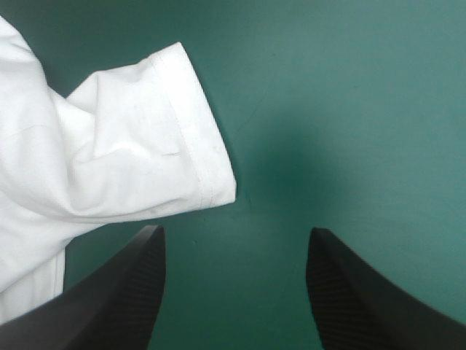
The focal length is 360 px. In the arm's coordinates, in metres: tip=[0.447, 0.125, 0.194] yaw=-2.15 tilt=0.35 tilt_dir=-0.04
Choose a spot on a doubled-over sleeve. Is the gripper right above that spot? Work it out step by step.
Doubled-over sleeve: pixel (129, 149)
Going straight down, the gripper lands at: (265, 197)
Error right in the image ~ -0.082 m
Error up in the image ~ 0.030 m
Image right, in the arm's axes = (cos(yaw), sin(yaw)) = (cos(-2.15), sin(-2.15)) = (-0.547, -0.837)
Image up, in the arm's axes = (-sin(yaw), cos(yaw)) = (0.837, -0.547)
Move = error right * image right + error up * image up = -0.082 * (-0.547, -0.837) + 0.030 * (0.837, -0.547) = (0.070, 0.052) m
Target = tip + move = (0.447, 0.125) + (0.070, 0.052) = (0.517, 0.177) m
Length of the move = sqrt(0.070**2 + 0.052**2) = 0.087 m
Lined up (within 0.02 m)? 0.087 >= 0.02, so no
